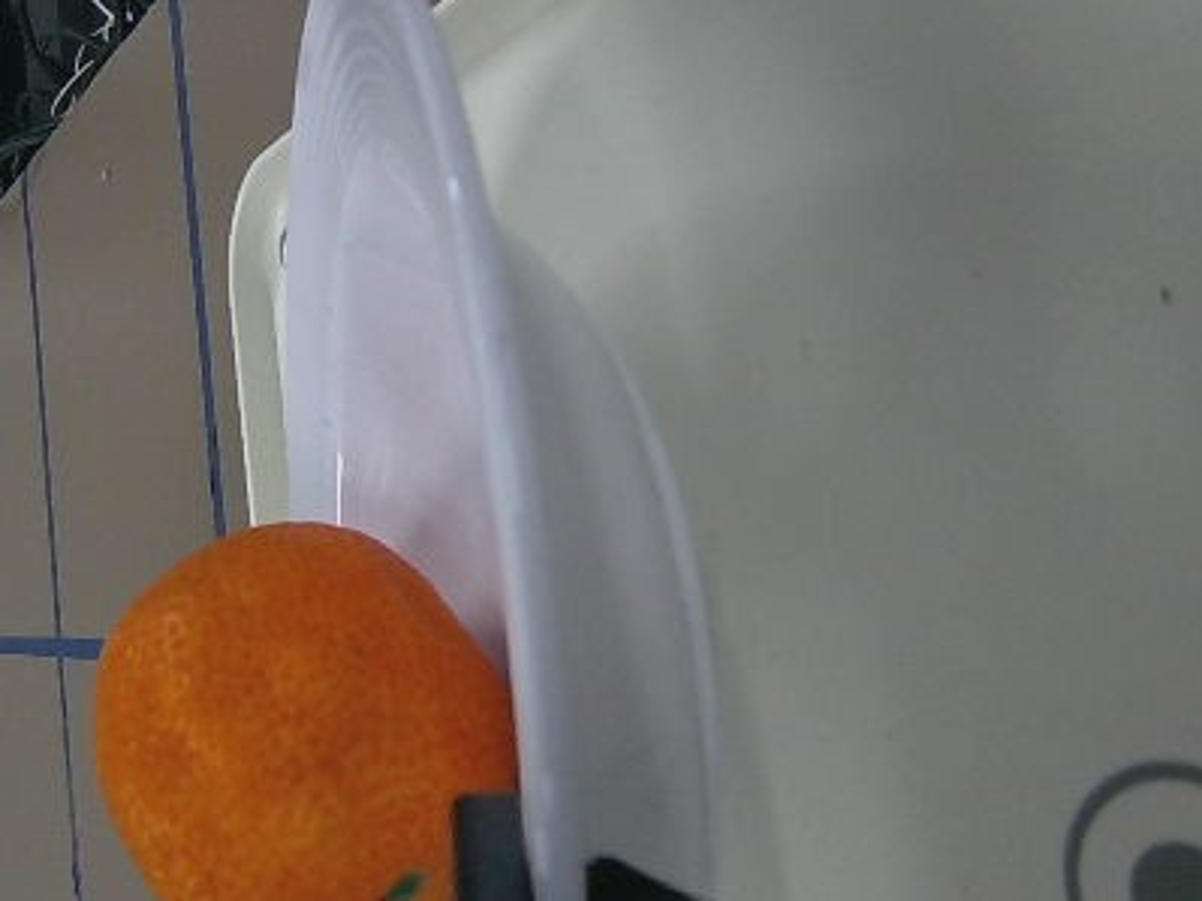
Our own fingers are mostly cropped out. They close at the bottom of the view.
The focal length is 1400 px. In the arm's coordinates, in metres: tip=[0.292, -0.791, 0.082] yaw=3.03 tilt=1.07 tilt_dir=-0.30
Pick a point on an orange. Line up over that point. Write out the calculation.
Orange: at (302, 709)
Going straight down, the gripper lands at: (998, 792)
Error right in the image: about -0.042 m
Error up in the image: about 0.014 m
Image right, in the arm's axes = (cos(yaw), sin(yaw)) = (cos(3.03), sin(3.03)) = (-0.994, 0.111)
Image up, in the arm's axes = (-sin(yaw), cos(yaw)) = (-0.111, -0.994)
Move = error right * image right + error up * image up = -0.042 * (-0.994, 0.111) + 0.014 * (-0.111, -0.994) = (0.040, -0.019) m
Goal = tip + move = (0.292, -0.791) + (0.040, -0.019) = (0.332, -0.810) m
Length of the move = sqrt(0.040^2 + (-0.019)^2) = 0.044 m
Lined up before moving (within 0.02 m)? 0.044 >= 0.02, so no
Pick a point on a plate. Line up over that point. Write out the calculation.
Plate: at (438, 408)
Going straight down, the gripper lands at: (998, 792)
Error right in the image: about -0.085 m
Error up in the image: about 0.058 m
Image right, in the arm's axes = (cos(yaw), sin(yaw)) = (cos(3.03), sin(3.03)) = (-0.994, 0.111)
Image up, in the arm's axes = (-sin(yaw), cos(yaw)) = (-0.111, -0.994)
Move = error right * image right + error up * image up = -0.085 * (-0.994, 0.111) + 0.058 * (-0.111, -0.994) = (0.078, -0.067) m
Goal = tip + move = (0.292, -0.791) + (0.078, -0.067) = (0.370, -0.858) m
Length of the move = sqrt(0.078^2 + (-0.067)^2) = 0.103 m
Lined up before moving (within 0.02 m)? 0.103 >= 0.02, so no
